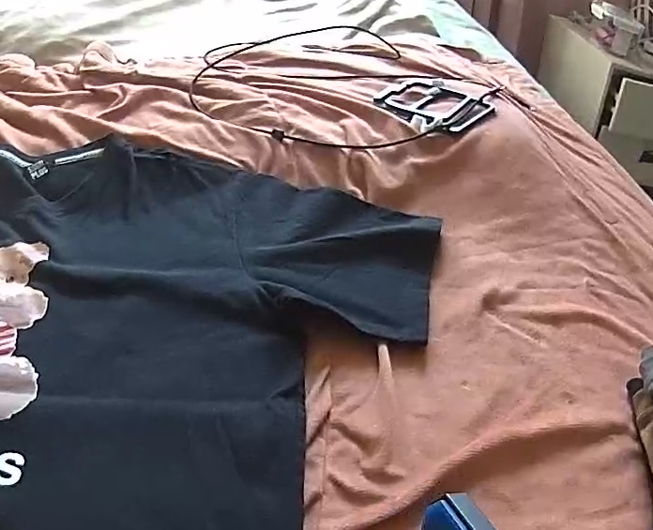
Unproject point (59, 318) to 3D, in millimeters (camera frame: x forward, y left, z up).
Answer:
(486, 233, -45)

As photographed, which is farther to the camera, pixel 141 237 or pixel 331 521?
pixel 141 237

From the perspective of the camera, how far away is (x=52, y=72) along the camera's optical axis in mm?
846

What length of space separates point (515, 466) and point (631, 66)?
1284 millimetres

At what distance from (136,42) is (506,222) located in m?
0.697

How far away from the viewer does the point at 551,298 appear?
569mm

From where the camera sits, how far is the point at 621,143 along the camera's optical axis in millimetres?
1427

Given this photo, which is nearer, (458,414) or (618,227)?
(458,414)

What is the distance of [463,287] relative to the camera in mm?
568

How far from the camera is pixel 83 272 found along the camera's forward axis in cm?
52.3

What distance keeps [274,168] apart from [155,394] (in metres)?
0.336

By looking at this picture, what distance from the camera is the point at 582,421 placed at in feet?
1.473

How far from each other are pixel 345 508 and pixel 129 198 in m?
0.417

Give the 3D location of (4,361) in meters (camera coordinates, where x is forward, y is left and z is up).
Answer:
(0.436, 0.263, -0.077)

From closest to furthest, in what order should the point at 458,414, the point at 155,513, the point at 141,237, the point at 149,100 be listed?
the point at 155,513 → the point at 458,414 → the point at 141,237 → the point at 149,100

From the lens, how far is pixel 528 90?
98.9 centimetres

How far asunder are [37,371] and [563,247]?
54.5 cm

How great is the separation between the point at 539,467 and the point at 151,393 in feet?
0.996

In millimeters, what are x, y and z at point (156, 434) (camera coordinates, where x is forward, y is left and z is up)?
(397, 118, -120)

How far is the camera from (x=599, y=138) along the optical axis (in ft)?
4.660

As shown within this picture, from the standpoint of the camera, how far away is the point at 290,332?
1.633ft

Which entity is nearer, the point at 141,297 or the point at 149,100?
the point at 141,297

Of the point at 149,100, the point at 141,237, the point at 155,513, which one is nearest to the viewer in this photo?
the point at 155,513
